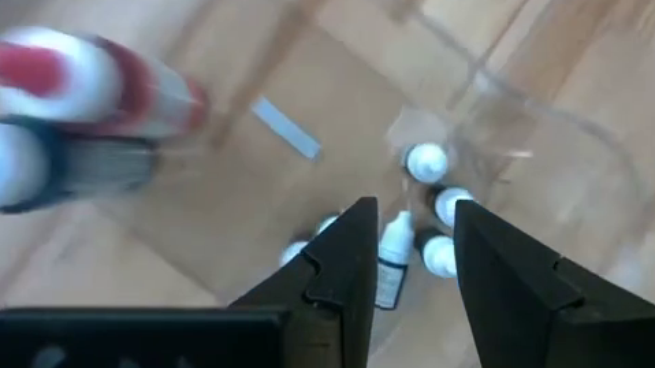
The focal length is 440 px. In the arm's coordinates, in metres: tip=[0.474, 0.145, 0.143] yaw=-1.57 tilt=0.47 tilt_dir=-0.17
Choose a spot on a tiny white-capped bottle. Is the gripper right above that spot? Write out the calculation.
Tiny white-capped bottle: pixel (427, 163)
Going straight down, the gripper lands at: (383, 207)
Error right in the image ≈ 0.016 m
Error up in the image ≈ 0.020 m
Image right, in the arm's axes = (cos(yaw), sin(yaw)) = (cos(-1.57), sin(-1.57)) = (0.001, -1.000)
Image up, in the arm's axes = (-sin(yaw), cos(yaw)) = (1.000, 0.001)
Move = error right × image right + error up × image up = 0.016 × (0.001, -1.000) + 0.020 × (1.000, 0.001) = (0.020, -0.016) m
Target = tip + move = (0.474, 0.145) + (0.020, -0.016) = (0.494, 0.129) m
Length of the move = √(0.020² + (-0.016)²) = 0.026 m
Lined up (within 0.02 m)? 0.026 ≥ 0.02, so no
